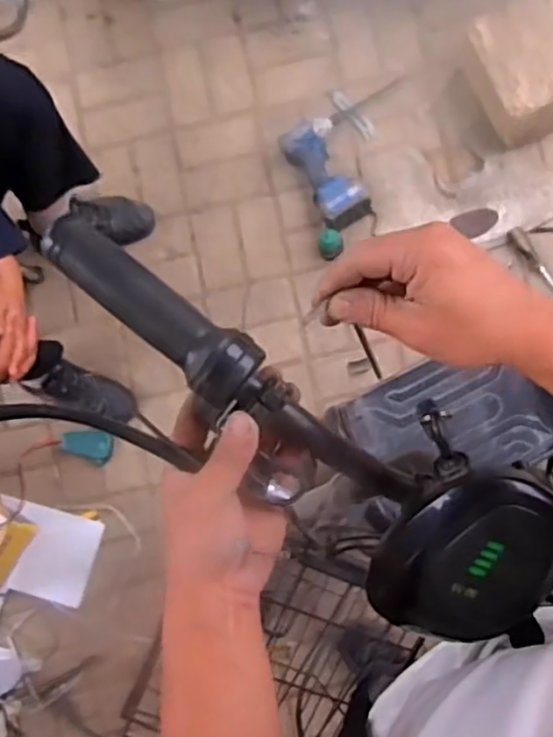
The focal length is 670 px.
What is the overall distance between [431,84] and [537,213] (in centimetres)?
35.6

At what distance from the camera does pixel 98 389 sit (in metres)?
1.49

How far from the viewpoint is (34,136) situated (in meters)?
1.30

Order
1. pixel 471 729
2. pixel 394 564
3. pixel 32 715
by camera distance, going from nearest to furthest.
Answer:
1. pixel 471 729
2. pixel 394 564
3. pixel 32 715

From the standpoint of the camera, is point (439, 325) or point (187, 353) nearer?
point (439, 325)

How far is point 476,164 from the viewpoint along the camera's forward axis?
141.3cm

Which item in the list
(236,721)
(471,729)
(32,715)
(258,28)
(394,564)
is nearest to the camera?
(471,729)

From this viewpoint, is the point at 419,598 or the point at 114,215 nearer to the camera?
the point at 419,598

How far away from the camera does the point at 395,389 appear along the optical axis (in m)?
1.11

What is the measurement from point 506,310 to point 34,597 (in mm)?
1409

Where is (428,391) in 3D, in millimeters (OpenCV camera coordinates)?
(258, 41, 1102)

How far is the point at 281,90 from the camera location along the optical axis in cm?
157.9

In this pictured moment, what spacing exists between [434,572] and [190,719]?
0.578 feet

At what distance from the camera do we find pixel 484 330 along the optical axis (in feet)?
1.17

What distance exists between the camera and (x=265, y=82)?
5.246 feet

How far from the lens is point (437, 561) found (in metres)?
0.42

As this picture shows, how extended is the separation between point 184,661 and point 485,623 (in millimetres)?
205

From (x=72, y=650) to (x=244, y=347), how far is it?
1.29 metres

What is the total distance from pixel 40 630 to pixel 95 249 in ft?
4.26

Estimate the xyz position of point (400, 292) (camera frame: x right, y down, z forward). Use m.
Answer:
(0.072, -0.042, 0.383)

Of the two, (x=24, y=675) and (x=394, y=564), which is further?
(x=24, y=675)

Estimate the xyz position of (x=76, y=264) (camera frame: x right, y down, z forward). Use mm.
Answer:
(-110, -55, 412)

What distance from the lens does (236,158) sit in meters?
1.59
